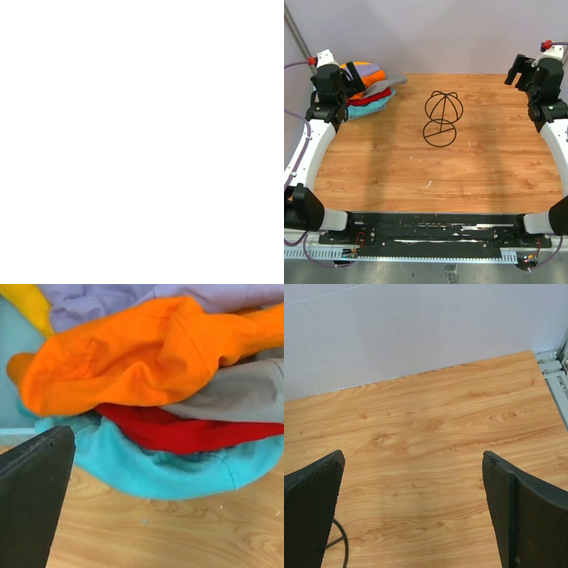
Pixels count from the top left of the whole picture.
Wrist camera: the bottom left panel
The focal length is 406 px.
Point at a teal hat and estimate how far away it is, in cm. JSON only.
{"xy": [180, 467], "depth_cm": 31.1}
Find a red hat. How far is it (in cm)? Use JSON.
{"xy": [199, 431], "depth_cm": 31.5}
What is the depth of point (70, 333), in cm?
33.4
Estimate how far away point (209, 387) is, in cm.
33.1
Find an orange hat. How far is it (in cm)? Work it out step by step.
Position in the image: (151, 354)
Opposite edges: (149, 300), (183, 399)
Size in the image = sqrt((183 - 149)**2 + (399 - 300)**2) = 105 px
True size ~ 8.1 cm
Depth = focal length * true size / size in the image = 406 * 8.1 / 105 = 31.3 cm
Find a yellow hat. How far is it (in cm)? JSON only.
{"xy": [16, 284], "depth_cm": 41.8}
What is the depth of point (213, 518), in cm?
42.6
